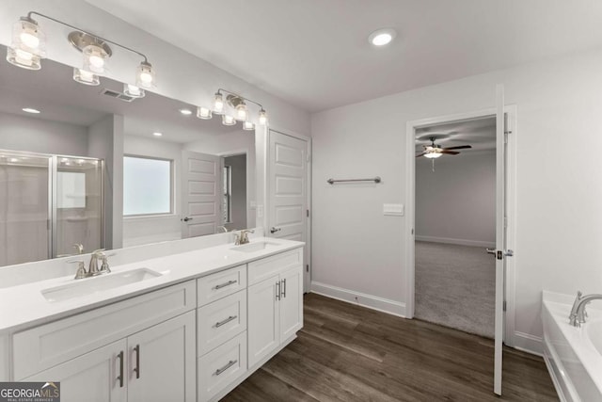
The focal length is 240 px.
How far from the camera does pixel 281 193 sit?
9.51 ft

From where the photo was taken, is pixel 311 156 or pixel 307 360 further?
pixel 311 156

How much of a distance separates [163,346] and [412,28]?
247 centimetres

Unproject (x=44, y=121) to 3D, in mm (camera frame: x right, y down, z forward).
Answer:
(-1413, -436, 1331)

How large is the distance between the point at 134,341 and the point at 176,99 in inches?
64.3

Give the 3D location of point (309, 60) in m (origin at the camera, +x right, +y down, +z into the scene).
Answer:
(0.08, -1.20, 2.07)

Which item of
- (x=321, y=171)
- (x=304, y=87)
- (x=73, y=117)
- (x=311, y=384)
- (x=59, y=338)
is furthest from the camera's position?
(x=321, y=171)

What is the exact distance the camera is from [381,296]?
285 centimetres

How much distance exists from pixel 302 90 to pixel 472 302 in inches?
130

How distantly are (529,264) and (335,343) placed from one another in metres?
1.82

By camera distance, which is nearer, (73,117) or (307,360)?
(73,117)

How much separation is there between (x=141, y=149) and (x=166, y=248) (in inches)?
29.6

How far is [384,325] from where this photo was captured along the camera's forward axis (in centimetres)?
252

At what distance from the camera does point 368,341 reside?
223cm

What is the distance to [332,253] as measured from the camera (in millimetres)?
3223

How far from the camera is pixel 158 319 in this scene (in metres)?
1.25

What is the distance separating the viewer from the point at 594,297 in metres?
1.53

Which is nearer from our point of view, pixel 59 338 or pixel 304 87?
pixel 59 338

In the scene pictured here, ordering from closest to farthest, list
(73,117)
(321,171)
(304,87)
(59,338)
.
(59,338) → (73,117) → (304,87) → (321,171)

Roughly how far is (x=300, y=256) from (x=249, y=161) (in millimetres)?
1126

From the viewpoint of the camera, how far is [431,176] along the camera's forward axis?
703 cm

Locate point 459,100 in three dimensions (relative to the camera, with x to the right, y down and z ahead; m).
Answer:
(1.56, -0.99, 2.37)

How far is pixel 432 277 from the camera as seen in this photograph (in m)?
4.02
